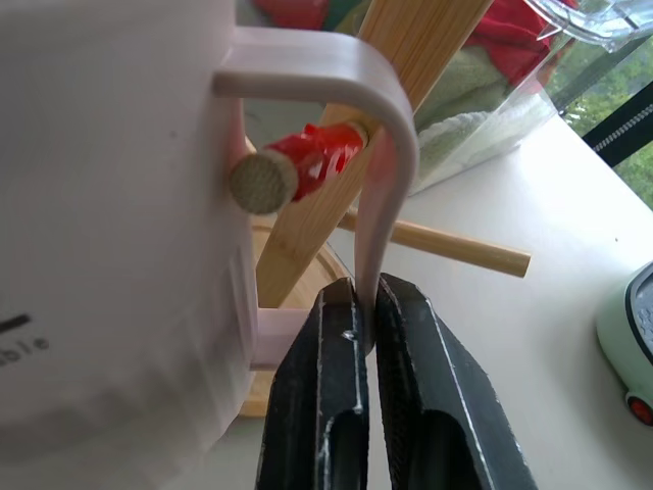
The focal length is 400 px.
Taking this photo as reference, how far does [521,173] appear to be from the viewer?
44.2 cm

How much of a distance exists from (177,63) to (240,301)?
0.179ft

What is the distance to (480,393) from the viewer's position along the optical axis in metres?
0.061

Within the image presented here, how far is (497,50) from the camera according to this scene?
254mm

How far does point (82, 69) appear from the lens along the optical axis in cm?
4.5

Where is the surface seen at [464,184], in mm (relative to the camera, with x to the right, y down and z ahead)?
(141, -60, 397)

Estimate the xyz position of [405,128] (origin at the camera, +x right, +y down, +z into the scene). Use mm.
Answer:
(13, -18, 62)

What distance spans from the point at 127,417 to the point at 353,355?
0.162 ft

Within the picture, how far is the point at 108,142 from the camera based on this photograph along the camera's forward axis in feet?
0.166

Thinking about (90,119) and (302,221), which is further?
(302,221)

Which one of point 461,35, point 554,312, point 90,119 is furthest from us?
point 554,312

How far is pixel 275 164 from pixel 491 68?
0.253 metres

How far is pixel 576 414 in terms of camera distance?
0.297 meters

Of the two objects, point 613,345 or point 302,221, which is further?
point 613,345

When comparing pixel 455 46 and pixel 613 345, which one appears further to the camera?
pixel 613 345

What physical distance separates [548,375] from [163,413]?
31.1 cm

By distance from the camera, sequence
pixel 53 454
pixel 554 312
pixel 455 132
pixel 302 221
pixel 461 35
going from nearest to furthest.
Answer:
pixel 53 454 < pixel 461 35 < pixel 302 221 < pixel 455 132 < pixel 554 312

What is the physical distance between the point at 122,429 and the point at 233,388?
3.0cm

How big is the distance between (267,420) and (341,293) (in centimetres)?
3.2

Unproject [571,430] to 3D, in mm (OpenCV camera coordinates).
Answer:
(182, 135, 290)

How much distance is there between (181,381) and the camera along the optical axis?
8.4 cm

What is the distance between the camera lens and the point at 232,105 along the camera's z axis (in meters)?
0.063

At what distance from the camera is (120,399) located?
0.076 meters
